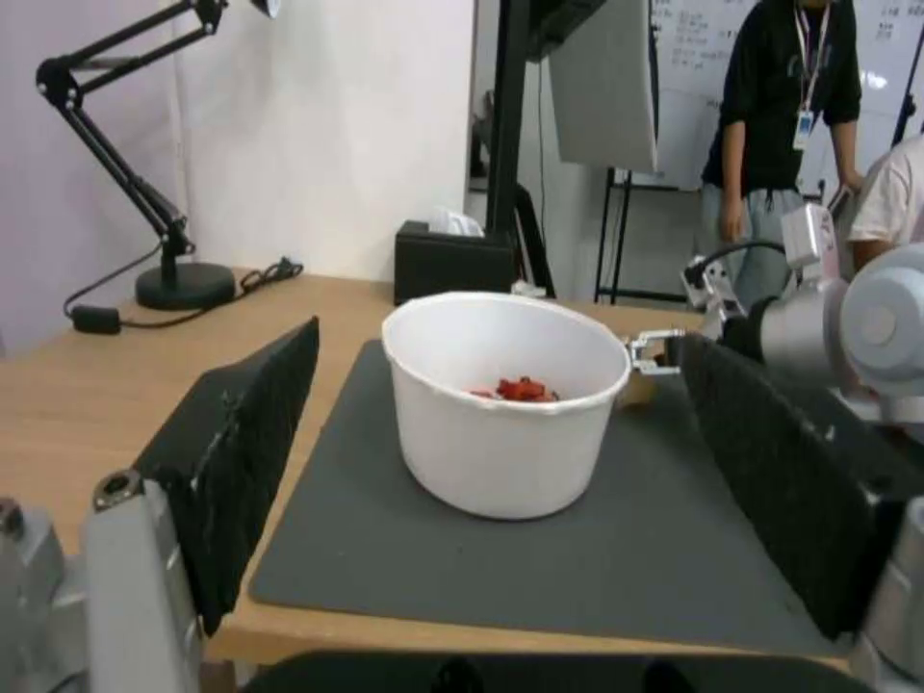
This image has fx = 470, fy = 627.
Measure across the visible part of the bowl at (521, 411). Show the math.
Physical size: about 18.4 cm
Edge pixels: (388, 361), (601, 442)
Size in pixels = sqrt((601 - 388)^2 + (442 - 361)^2) = 228 px
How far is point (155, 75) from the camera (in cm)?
81.1
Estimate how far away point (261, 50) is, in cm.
82.1
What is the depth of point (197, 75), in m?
0.83
